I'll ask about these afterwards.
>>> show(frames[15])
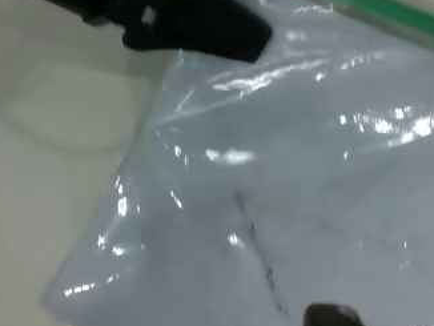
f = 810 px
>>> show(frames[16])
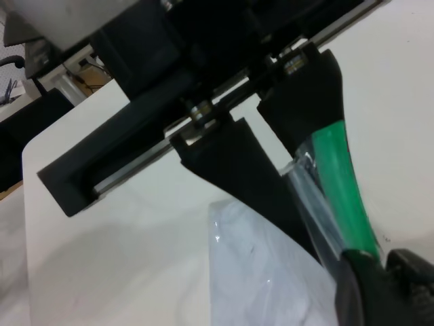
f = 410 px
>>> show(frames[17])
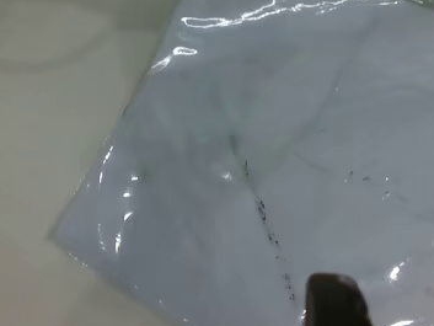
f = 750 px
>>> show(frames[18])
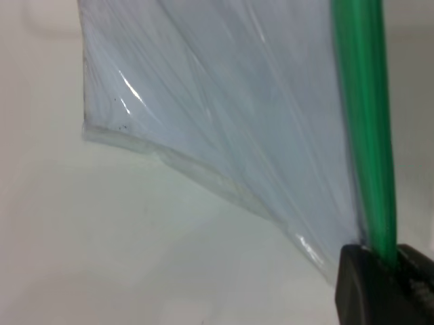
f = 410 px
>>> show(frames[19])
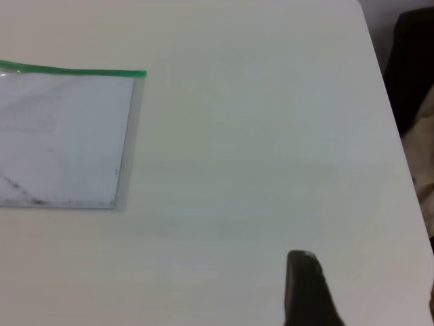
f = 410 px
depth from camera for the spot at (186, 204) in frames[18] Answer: About 239 millimetres.
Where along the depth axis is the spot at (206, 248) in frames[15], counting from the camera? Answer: Looks like 438 millimetres.
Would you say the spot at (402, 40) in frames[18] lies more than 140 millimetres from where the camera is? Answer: yes
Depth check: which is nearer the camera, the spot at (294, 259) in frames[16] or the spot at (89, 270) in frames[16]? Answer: It's the spot at (294, 259) in frames[16].
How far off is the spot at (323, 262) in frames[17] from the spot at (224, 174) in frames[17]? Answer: Close to 77 millimetres.
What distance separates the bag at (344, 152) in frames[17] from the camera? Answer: About 410 millimetres.
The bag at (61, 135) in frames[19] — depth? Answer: It's about 561 millimetres away.
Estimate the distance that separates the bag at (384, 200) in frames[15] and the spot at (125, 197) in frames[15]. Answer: Approximately 148 millimetres.
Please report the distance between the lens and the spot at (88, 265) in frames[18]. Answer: That's 266 millimetres.
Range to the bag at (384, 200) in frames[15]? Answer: I'd say 412 millimetres.
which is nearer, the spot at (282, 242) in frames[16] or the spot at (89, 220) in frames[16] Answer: The spot at (282, 242) in frames[16], by the look of it.
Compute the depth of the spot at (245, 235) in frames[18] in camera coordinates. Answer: Estimated at 218 millimetres.
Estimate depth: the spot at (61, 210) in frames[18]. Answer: Roughly 287 millimetres.
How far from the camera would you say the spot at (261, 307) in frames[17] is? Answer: About 403 millimetres from the camera.
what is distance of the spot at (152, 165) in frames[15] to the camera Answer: 470 millimetres or so.
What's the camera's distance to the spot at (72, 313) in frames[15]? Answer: The camera is 457 millimetres from the spot at (72, 313) in frames[15].
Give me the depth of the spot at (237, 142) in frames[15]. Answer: That's 453 millimetres.
